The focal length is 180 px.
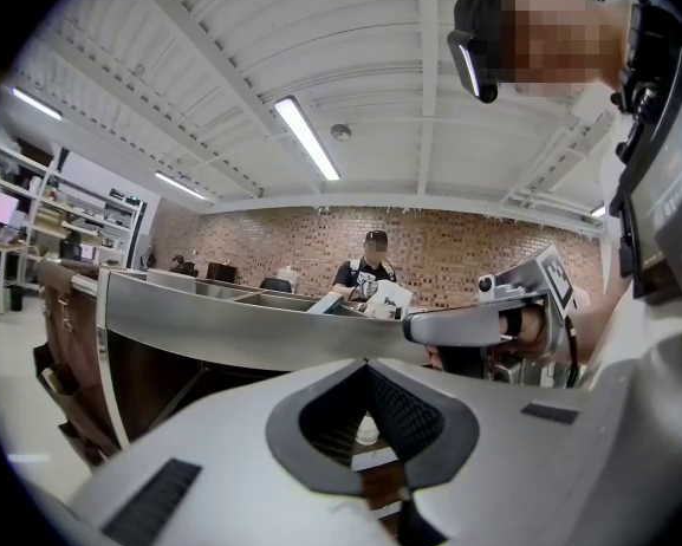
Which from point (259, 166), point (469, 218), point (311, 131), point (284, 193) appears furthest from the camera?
point (284, 193)

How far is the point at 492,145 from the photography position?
4.011 feet

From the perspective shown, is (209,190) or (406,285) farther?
(209,190)

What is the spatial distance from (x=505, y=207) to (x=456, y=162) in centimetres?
97.5

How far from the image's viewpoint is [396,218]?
231.3 centimetres

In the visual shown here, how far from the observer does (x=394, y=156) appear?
186.3 centimetres

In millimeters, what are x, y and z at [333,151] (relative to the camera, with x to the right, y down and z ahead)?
(-108, -1517, 1985)

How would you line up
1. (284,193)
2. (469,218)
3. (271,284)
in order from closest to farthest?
(271,284) < (469,218) < (284,193)

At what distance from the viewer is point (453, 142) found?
1.393 m

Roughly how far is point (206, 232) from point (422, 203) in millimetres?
4232

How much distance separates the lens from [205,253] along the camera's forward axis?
326.5cm

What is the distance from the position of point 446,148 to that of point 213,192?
14.097ft

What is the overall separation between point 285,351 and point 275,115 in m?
2.288

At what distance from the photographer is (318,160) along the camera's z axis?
5.580ft

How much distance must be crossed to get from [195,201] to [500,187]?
5693 millimetres

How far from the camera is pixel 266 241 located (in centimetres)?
282.4

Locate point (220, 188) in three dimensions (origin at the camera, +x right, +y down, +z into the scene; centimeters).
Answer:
(-247.4, -170.6, 309.6)

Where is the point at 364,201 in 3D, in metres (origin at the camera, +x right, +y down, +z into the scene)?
(0.335, -1.042, 2.466)

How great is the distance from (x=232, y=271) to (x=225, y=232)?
96.5 centimetres

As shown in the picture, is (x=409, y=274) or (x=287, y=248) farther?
(x=287, y=248)

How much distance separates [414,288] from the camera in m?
2.108

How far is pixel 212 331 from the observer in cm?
17.2

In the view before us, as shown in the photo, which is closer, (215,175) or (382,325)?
(382,325)
